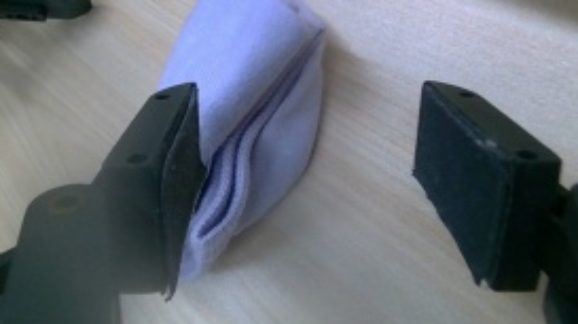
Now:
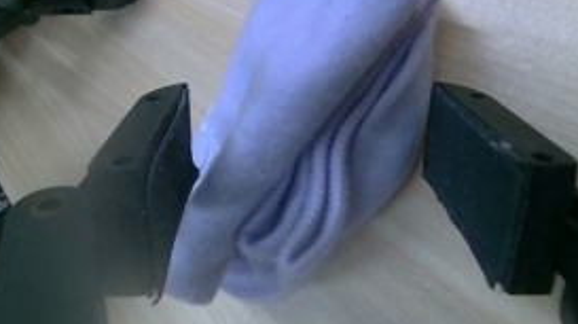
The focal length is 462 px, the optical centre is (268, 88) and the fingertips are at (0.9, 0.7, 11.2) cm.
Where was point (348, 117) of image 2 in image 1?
[252, 124]
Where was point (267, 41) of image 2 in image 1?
[192, 62]
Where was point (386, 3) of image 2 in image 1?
[283, 36]
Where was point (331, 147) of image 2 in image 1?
[237, 147]
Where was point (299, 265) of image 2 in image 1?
[207, 238]
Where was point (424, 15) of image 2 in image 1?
[313, 44]
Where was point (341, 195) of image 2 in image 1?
[244, 185]
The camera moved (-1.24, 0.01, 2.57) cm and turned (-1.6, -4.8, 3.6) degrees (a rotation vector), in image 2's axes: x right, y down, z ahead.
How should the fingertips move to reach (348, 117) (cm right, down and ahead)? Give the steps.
Same point in image 1: (252, 124)
Lens distortion: small
With the camera's turn undone = (252, 124) rotated by (1.6, 4.8, -3.6) degrees = (293, 111)
Disparity in x = 293 - 348 = -55 px
Pixels from centre = 293 - 268 = 25 px
Depth = (focal length * move right - pixels from centre * move ahead) / disparity = (462 * (-1.24) - 25 * 2.57) / (-55) = (-572.88 - 64.25) / (-55) = -637.13 / (-55) = 11.6 cm
Right of the camera = (x - centre x) * depth / focal length = (348 - 268) * 11.6 / 462 = 2.0 cm
Down from the camera = (y - centre y) * depth / focal length = (117 - 88) * 11.6 / 462 = 0.7 cm
From the fingertips = (right, down, depth) - fingertips = (2.0, 0.7, 11.6) - (0.9, 0.7, 11.2) = (1.1, 0.0, 0.4) cm
If I closed now, would that point be between the fingertips? yes
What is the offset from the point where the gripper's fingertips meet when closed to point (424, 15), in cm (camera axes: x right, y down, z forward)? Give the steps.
Same point in image 1: (313, 44)
Lens distortion: small
With the camera's turn undone = (313, 44) rotated by (1.6, 4.8, -3.6) degrees = (349, 26)
Disparity in x = 349 - 424 = -75 px
Pixels from centre = 349 - 268 = 81 px
Depth = (focal length * move right - pixels from centre * move ahead) / disparity = (462 * (-1.24) - 81 * 2.57) / (-75) = (-572.88 - 208.17) / (-75) = -781.05 / (-75) = 10.4 cm
Right of the camera = (x - centre x) * depth / focal length = (424 - 268) * 10.4 / 462 = 3.5 cm
Down from the camera = (y - centre y) * depth / focal length = (15 - 88) * 10.4 / 462 = -1.6 cm
From the fingertips = (right, down, depth) - fingertips = (3.5, -1.6, 10.4) - (0.9, 0.7, 11.2) = (2.6, -2.3, -0.8) cm
If I closed now, would that point be between the fingertips? no
